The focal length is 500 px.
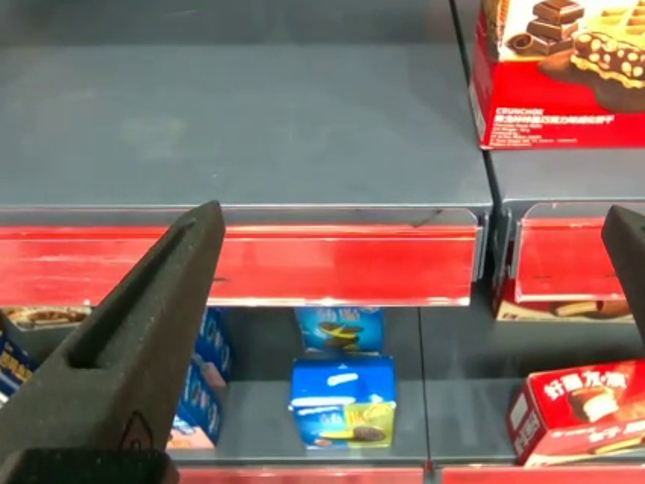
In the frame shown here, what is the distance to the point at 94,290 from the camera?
24.3 centimetres

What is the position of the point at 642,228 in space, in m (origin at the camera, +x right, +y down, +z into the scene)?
(0.071, -0.003, 0.102)

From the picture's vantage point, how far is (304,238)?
0.219 m

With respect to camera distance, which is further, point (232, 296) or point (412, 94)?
point (412, 94)

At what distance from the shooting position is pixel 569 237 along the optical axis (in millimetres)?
207

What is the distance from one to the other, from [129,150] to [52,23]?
0.157 m

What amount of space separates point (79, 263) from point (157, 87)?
0.371 feet

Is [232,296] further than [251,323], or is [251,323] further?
[251,323]

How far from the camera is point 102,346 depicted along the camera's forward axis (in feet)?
0.280

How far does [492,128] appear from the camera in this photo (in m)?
0.222

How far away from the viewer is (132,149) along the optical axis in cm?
26.0

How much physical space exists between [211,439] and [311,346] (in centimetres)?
14.4

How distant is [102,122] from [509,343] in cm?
51.1

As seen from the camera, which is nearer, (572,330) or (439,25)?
(439,25)

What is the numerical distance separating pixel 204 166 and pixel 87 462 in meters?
0.196

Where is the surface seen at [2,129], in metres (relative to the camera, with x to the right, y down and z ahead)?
(-0.166, -0.059, 0.279)

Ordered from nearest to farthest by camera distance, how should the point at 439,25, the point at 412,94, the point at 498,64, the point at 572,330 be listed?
the point at 498,64
the point at 412,94
the point at 439,25
the point at 572,330

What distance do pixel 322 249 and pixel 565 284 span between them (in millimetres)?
112

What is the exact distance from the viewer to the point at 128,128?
0.271 m

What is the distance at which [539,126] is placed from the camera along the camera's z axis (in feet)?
0.718

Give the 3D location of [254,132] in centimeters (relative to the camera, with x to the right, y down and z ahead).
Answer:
(-3.4, -5.6, 26.0)

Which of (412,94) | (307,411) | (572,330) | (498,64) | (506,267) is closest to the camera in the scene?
(498,64)

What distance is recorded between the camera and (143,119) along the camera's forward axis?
275mm
